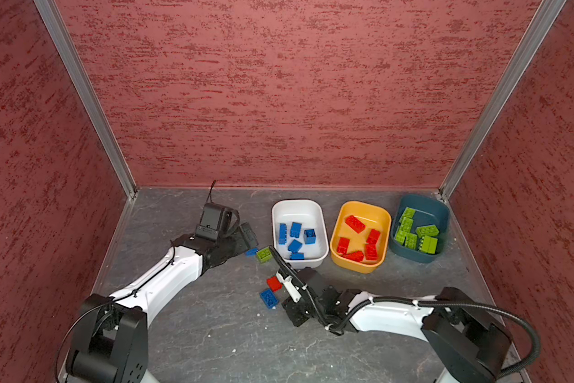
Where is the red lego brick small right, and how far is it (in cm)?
(352, 221), 112.2 cm
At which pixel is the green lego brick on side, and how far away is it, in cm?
(428, 245), 104.4 cm
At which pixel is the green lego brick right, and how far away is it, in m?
(407, 219), 1.107 m
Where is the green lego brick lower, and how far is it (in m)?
(406, 227), 1.082 m
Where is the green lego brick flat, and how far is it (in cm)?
(428, 230), 109.6 cm
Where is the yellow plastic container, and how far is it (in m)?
(360, 236), 1.097 m
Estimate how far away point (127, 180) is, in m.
1.218
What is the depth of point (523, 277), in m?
0.903
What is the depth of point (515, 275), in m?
0.922
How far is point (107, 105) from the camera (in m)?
1.008
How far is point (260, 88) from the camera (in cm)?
95.4
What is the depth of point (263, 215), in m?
1.164
